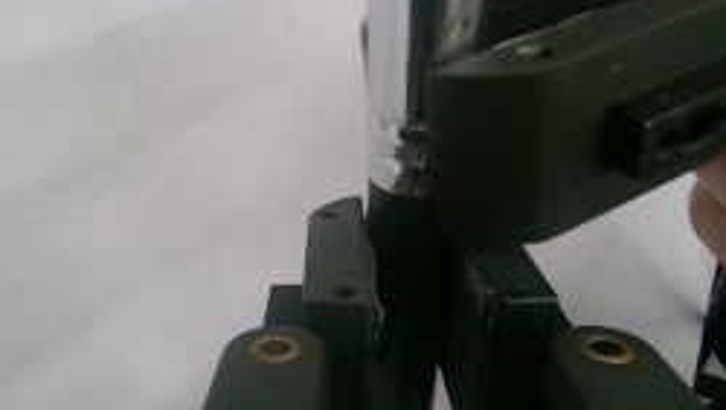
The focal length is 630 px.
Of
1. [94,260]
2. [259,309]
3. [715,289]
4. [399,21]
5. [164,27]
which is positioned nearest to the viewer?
[399,21]

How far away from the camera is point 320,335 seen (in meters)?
0.078

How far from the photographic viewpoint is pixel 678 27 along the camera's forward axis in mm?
75

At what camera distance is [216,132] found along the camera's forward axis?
18.8cm

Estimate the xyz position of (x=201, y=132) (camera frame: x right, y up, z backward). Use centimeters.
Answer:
(-4.7, 2.1, -18.4)

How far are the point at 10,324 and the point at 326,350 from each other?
87 millimetres

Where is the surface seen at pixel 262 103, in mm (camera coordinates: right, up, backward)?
(-33, 32, -205)

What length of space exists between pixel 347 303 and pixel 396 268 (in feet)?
0.047

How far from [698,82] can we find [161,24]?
161mm

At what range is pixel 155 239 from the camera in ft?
0.522

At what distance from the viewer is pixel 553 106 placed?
0.224ft

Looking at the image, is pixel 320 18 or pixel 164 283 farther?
pixel 320 18

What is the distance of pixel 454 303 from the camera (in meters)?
0.091

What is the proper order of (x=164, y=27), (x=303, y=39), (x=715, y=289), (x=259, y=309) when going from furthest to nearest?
(x=715, y=289) > (x=303, y=39) > (x=164, y=27) > (x=259, y=309)

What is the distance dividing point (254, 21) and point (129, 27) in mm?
48

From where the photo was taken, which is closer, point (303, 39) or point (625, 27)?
point (625, 27)

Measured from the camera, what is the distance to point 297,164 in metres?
0.201

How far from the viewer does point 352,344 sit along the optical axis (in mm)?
78

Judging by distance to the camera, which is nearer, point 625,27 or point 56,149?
point 625,27

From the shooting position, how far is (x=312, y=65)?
0.228 m

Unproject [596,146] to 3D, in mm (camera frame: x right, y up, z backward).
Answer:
(28, 7, -77)

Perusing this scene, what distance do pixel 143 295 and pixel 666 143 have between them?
11.9cm

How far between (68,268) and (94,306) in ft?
0.035
